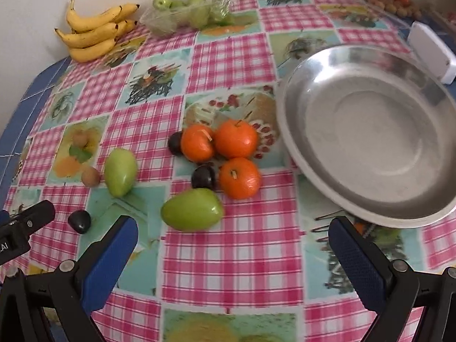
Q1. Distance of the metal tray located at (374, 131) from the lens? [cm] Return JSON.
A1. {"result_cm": 20.6}

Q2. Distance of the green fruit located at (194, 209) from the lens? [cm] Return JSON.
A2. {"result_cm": 17.3}

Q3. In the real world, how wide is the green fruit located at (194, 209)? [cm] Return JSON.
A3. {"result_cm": 3.5}

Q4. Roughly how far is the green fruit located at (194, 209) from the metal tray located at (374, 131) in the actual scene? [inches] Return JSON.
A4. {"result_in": 7.8}

